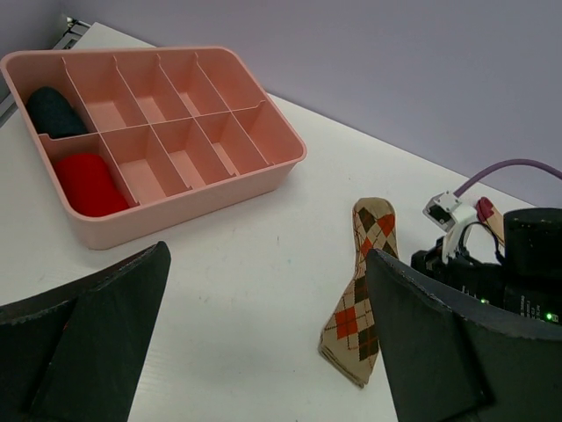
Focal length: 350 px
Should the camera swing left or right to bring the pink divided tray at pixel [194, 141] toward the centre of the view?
Left
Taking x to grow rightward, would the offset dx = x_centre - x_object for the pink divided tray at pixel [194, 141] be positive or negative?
Positive
